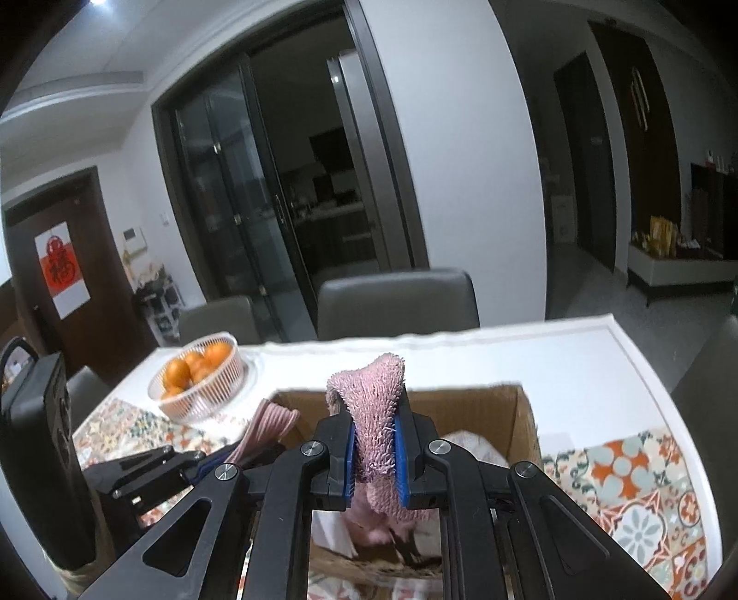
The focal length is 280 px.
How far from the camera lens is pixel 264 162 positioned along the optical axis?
1.327m

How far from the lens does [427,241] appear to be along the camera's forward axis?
4.204 ft

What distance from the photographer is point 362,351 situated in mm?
576

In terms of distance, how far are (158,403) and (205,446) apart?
13.5 centimetres

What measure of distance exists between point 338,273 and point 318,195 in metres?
1.011

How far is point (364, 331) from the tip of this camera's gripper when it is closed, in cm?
51.0

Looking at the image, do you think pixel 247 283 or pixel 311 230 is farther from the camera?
pixel 311 230

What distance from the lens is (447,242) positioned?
125.8 cm

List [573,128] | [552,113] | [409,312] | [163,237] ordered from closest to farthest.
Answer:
[409,312] → [163,237] → [573,128] → [552,113]

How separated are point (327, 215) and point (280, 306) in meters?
1.809

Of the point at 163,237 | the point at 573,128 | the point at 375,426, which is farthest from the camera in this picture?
the point at 573,128

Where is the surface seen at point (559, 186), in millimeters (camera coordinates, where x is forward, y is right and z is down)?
(2528, 2169, -1528)

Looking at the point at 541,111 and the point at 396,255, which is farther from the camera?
the point at 541,111

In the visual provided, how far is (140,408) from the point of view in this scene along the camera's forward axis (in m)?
0.550

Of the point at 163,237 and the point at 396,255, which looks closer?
the point at 396,255

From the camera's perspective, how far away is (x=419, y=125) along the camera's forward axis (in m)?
1.014

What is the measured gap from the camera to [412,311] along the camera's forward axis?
23.49 inches

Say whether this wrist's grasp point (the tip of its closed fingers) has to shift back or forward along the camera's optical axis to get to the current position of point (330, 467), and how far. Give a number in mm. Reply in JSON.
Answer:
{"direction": "back", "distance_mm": 54}

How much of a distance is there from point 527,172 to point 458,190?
1.113 ft

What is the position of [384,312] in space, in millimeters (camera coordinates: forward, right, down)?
(620, 25, -12)

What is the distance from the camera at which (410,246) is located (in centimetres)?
139.4

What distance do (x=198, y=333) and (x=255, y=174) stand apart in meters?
1.081

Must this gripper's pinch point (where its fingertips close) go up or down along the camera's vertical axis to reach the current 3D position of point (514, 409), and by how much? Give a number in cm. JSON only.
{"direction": "down", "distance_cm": 3.9}

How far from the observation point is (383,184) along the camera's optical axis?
1.324 m

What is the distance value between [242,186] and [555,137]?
3244 mm

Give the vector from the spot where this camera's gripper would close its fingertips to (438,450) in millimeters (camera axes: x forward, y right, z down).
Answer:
(-51, 19, 4)

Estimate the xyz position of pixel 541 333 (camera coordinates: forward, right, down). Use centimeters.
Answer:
(47.1, 31.9, 2.9)
